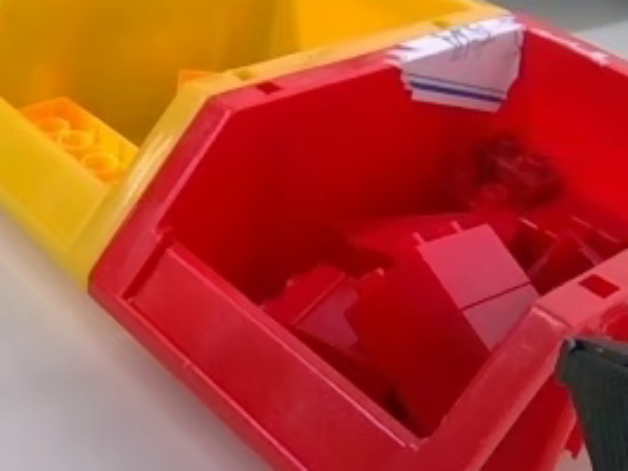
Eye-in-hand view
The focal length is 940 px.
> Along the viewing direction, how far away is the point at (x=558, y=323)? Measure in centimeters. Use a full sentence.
Measured from the camera, the point at (x=558, y=323) is 20.1 centimeters away.
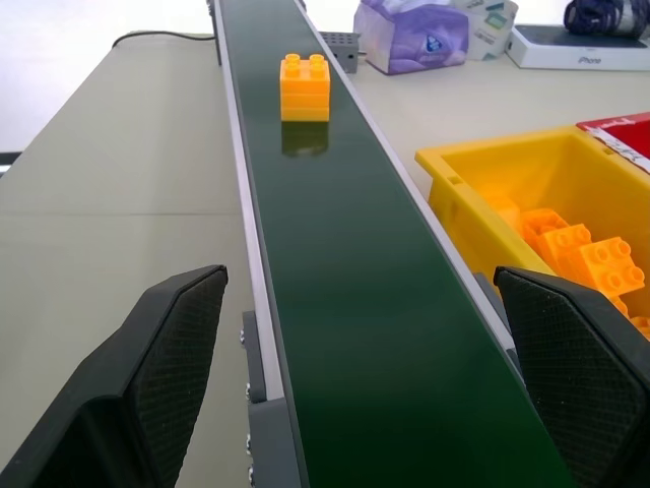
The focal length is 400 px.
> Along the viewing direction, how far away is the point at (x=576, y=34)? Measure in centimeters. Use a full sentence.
Measured from the camera, the point at (x=576, y=34) is 54.4 centimeters away.
